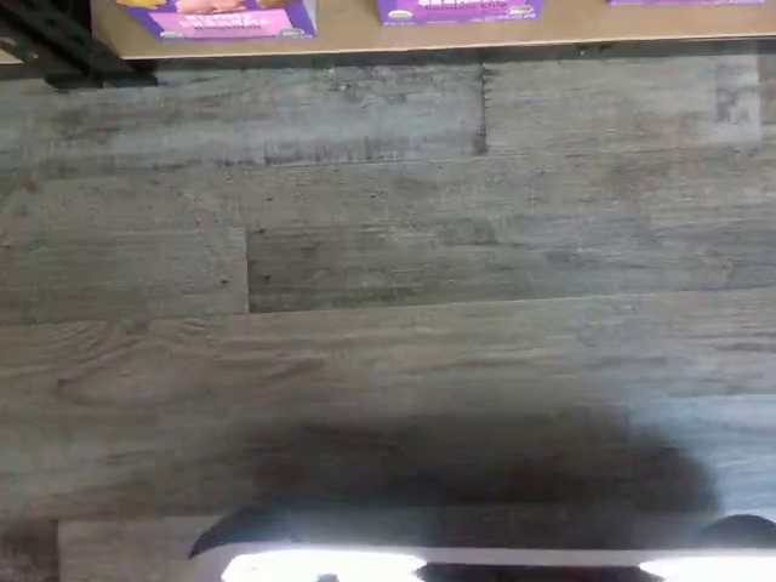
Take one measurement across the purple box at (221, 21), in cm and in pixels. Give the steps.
Actual size ≈ 13.8 cm
Edges: (140, 21), (314, 21)
Size in pixels = 314 − 140 = 174 px
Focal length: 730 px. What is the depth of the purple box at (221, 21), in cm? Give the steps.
Depth = focal length × actual size ÷ size in pixels = 730 × 13.8 ÷ 174 = 57.9 cm
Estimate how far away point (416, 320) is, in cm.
71.6
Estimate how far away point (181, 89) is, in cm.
72.4
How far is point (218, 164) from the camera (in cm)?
72.2
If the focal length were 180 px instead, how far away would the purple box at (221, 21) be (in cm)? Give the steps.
Depth = focal length × actual size ÷ size in pixels = 180 × 13.8 ÷ 174 = 14.3 cm
